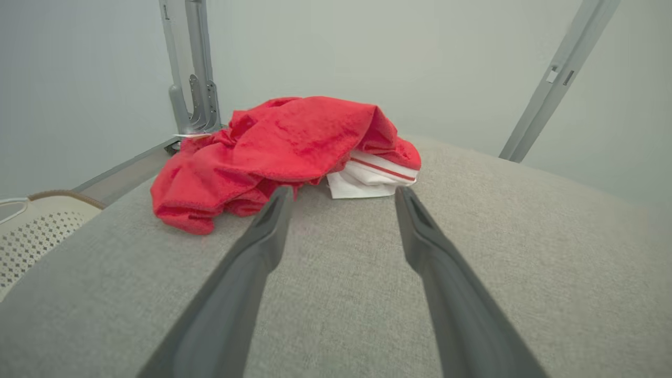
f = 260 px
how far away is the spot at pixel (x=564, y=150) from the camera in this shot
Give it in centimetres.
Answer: approx. 65.4 centimeters
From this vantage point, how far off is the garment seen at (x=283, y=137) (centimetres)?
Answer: approx. 24.7 centimeters
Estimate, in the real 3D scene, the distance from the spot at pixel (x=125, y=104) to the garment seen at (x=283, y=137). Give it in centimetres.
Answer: approx. 56.3 centimeters
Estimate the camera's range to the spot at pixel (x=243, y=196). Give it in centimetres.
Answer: approx. 20.8 centimeters
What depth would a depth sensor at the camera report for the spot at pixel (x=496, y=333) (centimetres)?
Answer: approx. 5.7 centimeters
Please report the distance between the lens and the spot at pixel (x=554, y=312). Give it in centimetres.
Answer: approx. 20.0 centimeters
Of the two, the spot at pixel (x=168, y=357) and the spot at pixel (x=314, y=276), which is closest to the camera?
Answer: the spot at pixel (x=168, y=357)
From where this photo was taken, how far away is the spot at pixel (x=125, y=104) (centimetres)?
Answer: approx. 57.5 centimeters
